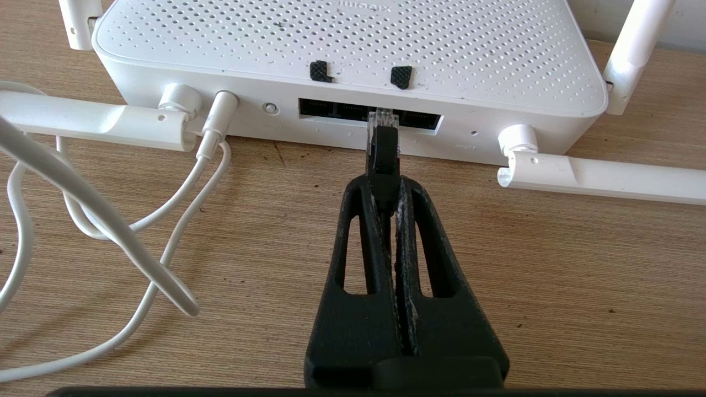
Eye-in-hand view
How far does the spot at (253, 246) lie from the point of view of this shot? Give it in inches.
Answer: 5.1
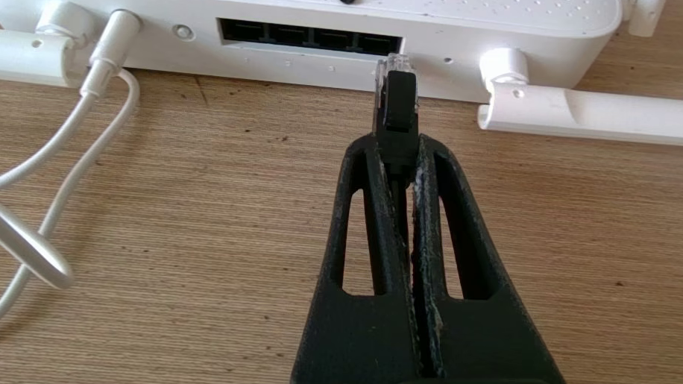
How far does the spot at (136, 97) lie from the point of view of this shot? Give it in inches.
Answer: 6.1
